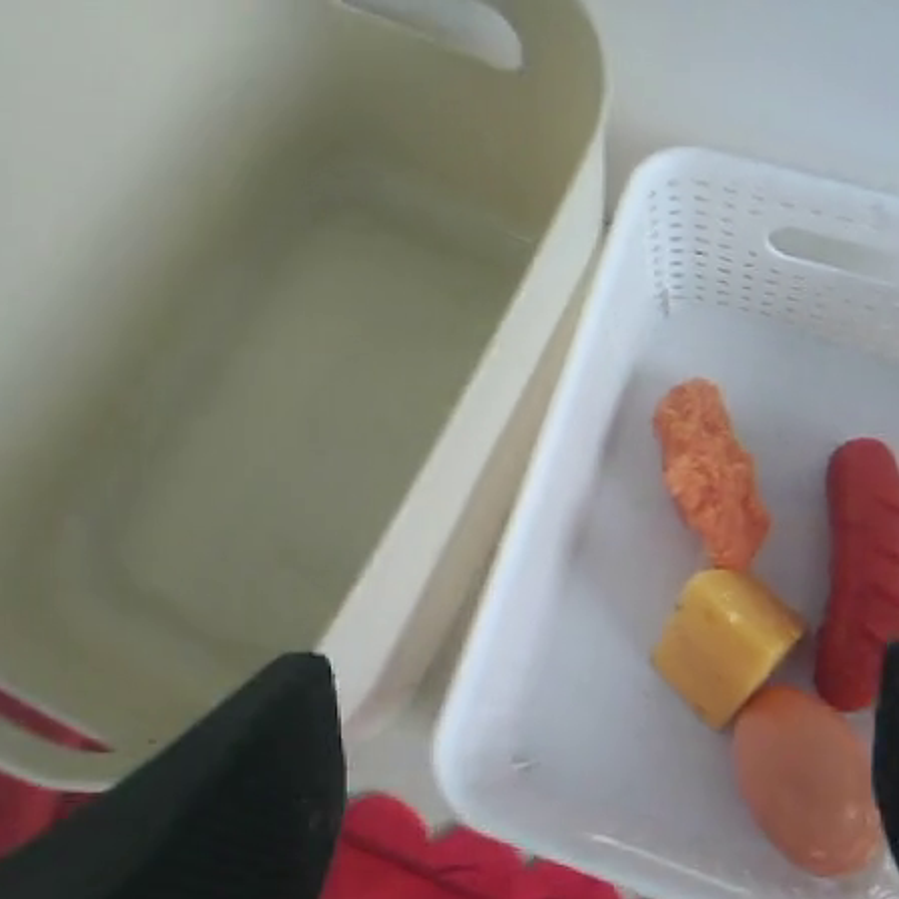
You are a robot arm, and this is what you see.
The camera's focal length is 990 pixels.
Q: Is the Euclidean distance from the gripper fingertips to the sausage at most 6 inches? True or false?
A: False
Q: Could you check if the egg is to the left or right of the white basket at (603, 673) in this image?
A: right
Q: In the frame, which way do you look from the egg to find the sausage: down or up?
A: up
